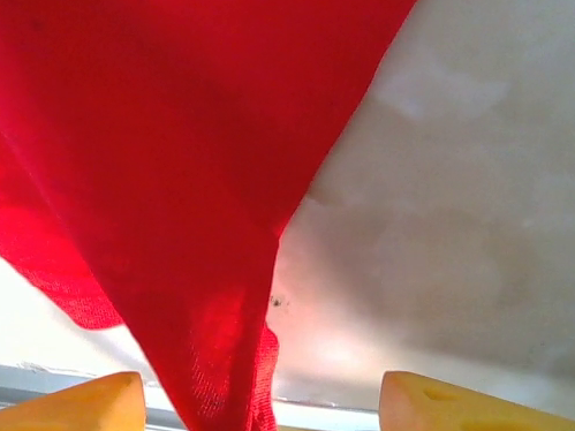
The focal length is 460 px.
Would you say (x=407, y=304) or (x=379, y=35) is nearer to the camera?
(x=379, y=35)

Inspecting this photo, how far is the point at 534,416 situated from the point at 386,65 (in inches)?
2.47

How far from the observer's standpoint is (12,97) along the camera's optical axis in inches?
3.48

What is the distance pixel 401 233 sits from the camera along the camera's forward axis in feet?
0.308

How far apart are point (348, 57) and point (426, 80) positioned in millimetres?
14

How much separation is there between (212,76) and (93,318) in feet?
0.236

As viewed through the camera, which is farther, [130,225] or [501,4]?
[130,225]

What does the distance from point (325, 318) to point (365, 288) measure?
0.013 m

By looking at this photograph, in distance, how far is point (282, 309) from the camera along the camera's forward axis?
0.109 meters

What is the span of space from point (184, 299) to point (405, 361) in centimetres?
5.3

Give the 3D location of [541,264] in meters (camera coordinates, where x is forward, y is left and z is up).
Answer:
(0.090, -0.049, -0.010)

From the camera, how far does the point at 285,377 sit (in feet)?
0.393

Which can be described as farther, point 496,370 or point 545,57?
point 496,370

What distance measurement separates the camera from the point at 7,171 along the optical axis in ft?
0.344

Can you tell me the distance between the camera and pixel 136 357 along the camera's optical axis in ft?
0.421

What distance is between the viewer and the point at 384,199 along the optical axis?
9.2 cm

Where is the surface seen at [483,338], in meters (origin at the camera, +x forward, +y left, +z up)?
(0.100, -0.042, -0.027)

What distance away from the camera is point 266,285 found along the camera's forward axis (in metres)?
0.099

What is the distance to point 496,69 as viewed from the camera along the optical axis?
79 mm

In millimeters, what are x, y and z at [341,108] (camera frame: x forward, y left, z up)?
(86, -10, 20)
